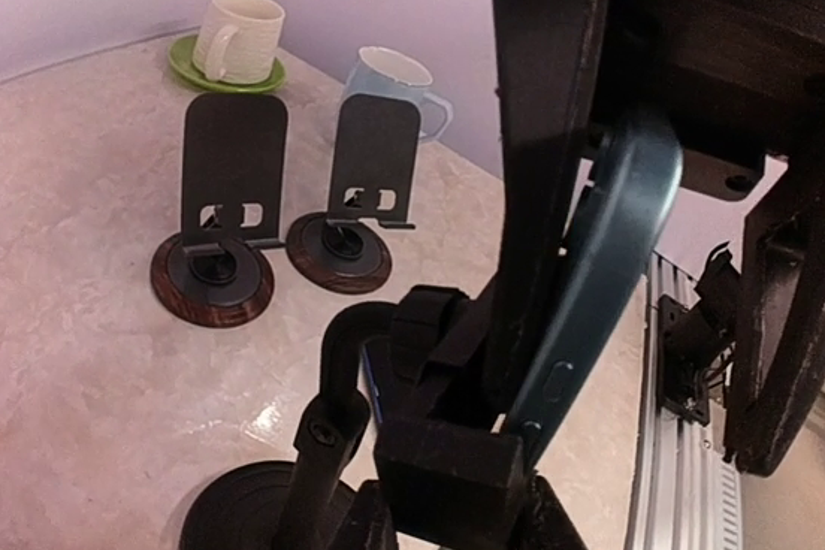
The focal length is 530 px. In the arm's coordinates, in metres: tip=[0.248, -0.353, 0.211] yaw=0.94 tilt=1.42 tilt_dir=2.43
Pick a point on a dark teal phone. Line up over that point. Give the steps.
Dark teal phone: pixel (603, 253)
Going straight down, the gripper lands at: (453, 499)
Gap right in the image ≈ -0.001 m
Gap up in the image ≈ 0.013 m
Image right, in the arm's axes = (cos(yaw), sin(yaw)) = (cos(0.94), sin(0.94)) = (0.590, 0.808)
Image up, in the arm's axes = (-sin(yaw), cos(yaw)) = (-0.808, 0.590)
Move = gap right × image right + gap up × image up = -0.001 × (0.590, 0.808) + 0.013 × (-0.808, 0.590) = (-0.011, 0.007) m
New position = tip + move = (0.248, -0.353) + (-0.011, 0.007) = (0.237, -0.346) m
Distance to move = √((-0.011)² + 0.007²) = 0.013 m
Already lined up (within 0.02 m)? 0.013 < 0.02, so yes
